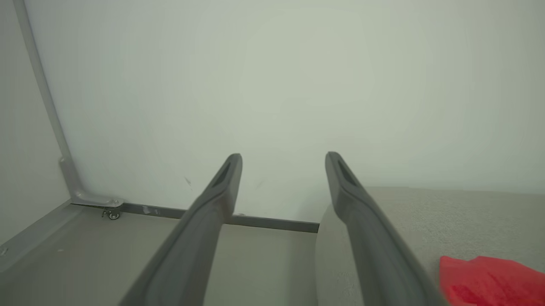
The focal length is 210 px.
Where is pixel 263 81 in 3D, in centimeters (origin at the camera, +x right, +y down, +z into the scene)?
(-3.0, -26.0, 61.0)

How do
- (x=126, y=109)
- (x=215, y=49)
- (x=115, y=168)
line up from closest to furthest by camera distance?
(x=215, y=49)
(x=126, y=109)
(x=115, y=168)

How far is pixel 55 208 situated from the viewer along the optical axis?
2.535 ft

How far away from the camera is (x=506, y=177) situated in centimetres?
63.8

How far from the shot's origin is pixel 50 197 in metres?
0.753

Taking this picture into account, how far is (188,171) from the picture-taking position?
78.9cm

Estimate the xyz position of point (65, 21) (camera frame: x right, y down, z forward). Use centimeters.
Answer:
(-64.7, -46.4, 60.3)

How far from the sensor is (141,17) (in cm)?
57.1

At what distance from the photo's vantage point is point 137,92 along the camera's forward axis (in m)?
0.676

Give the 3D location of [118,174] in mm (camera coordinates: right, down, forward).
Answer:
(-629, 16, 833)

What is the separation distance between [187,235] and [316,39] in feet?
2.019

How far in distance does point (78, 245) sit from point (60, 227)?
0.159 metres

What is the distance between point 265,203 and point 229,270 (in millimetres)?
262

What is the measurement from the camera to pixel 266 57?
22.82 inches

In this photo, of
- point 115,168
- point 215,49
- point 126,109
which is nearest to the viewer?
point 215,49

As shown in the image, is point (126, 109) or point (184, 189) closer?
point (126, 109)

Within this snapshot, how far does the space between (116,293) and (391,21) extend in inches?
41.10

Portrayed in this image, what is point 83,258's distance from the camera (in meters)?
0.690

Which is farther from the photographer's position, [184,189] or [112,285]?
[184,189]

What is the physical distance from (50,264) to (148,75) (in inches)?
27.82

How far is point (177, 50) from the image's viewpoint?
1.976 ft

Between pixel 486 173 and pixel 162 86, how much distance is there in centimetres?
106.5

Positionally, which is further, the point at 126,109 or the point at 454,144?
the point at 126,109
